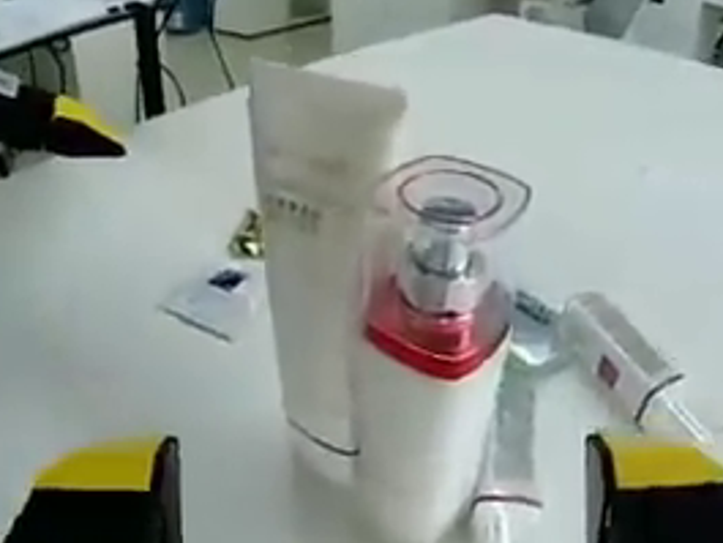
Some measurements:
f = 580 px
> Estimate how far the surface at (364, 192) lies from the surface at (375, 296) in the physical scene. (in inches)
1.2 in or so.
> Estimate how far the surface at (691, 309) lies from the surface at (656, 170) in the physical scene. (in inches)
8.9 in or so.
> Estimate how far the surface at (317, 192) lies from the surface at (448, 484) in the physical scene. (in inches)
4.5 in or so.
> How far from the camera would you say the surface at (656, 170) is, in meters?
The depth is 0.524 m.
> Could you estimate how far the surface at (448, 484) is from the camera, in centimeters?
It's about 20.1 cm away.
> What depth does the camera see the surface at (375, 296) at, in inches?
6.9 in, roughly.
